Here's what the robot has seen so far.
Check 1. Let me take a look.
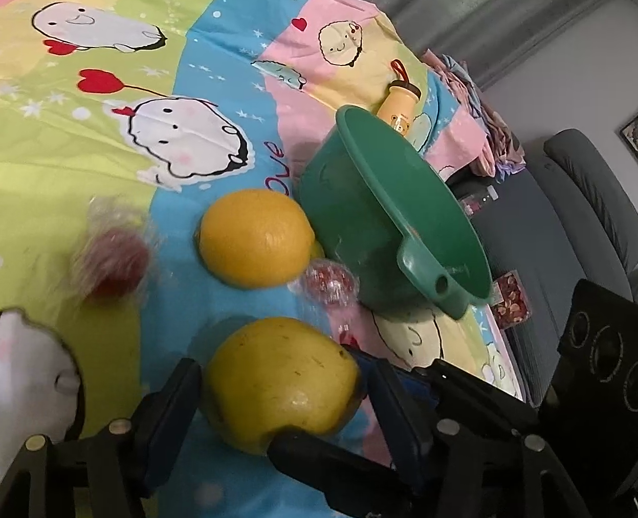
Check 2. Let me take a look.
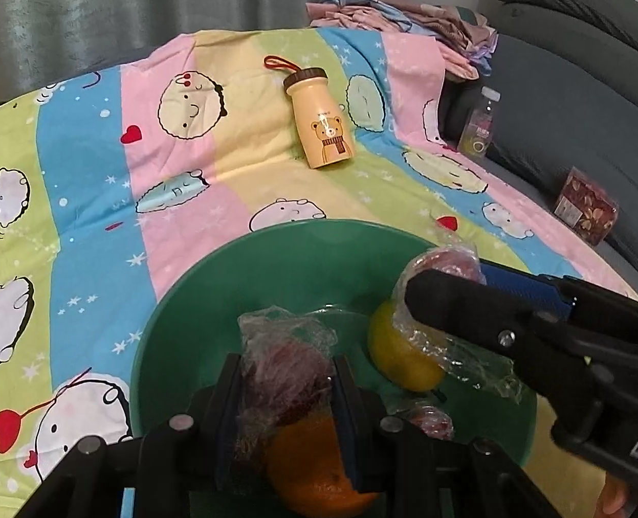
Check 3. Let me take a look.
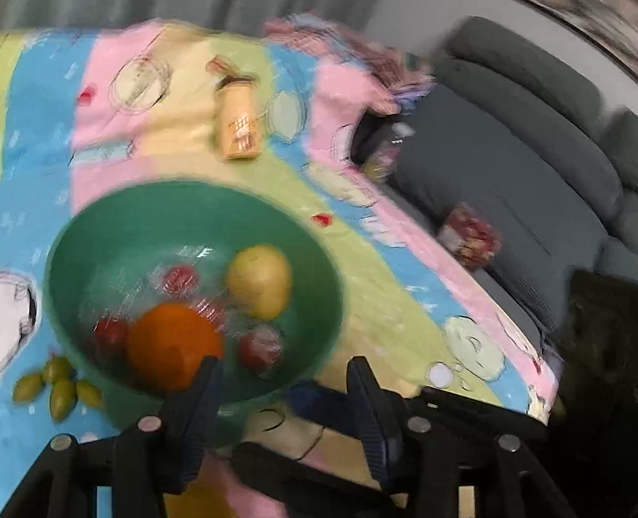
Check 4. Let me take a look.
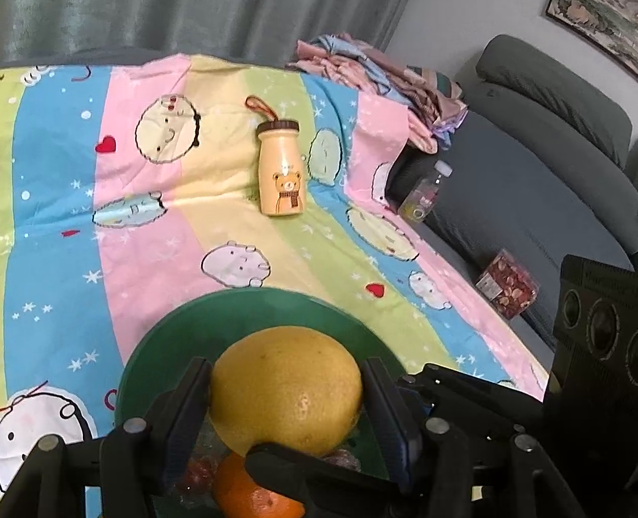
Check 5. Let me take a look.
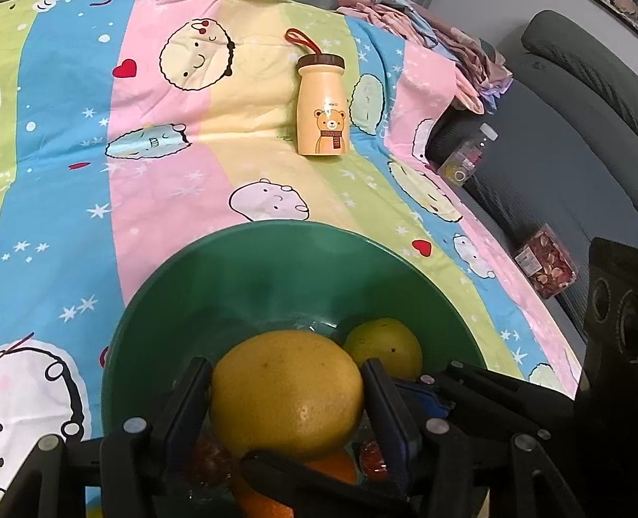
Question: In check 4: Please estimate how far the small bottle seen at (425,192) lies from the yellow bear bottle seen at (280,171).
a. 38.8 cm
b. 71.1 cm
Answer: a

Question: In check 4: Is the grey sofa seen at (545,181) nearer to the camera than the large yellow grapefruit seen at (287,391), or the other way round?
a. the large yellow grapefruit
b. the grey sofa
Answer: a

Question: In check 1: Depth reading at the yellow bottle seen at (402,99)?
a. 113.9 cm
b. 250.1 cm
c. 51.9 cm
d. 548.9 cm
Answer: c

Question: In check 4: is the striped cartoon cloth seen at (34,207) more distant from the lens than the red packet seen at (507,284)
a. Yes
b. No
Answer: b

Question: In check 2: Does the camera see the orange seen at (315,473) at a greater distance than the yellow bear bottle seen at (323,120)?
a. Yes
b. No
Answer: b

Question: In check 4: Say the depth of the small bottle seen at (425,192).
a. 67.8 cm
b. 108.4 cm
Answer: a

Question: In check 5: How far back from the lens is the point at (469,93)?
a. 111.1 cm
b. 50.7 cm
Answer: b

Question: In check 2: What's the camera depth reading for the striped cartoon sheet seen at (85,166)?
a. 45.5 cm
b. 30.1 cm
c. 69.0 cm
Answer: b

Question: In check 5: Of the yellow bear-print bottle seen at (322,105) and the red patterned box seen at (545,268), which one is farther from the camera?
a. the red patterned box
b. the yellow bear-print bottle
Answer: a

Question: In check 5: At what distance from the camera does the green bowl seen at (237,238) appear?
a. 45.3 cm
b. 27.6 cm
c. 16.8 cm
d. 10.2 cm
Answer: c

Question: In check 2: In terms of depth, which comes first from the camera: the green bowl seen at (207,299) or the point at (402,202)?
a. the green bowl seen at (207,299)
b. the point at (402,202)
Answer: a

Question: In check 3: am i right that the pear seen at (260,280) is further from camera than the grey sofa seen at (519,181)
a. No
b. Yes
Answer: a

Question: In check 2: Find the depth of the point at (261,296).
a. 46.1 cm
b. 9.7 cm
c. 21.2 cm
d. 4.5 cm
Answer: c

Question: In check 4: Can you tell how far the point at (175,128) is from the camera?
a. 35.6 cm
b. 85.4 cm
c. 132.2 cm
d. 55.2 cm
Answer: a

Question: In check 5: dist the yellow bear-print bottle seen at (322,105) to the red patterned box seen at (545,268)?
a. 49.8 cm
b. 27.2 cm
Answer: a

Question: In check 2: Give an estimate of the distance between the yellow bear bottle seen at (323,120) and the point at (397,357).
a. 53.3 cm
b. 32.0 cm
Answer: b

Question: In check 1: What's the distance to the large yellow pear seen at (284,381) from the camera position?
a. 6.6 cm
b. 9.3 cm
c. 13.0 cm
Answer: b

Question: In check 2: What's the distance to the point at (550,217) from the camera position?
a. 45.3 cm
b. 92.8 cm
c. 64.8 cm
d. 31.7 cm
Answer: a

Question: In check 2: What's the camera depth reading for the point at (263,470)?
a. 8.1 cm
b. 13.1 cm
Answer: b

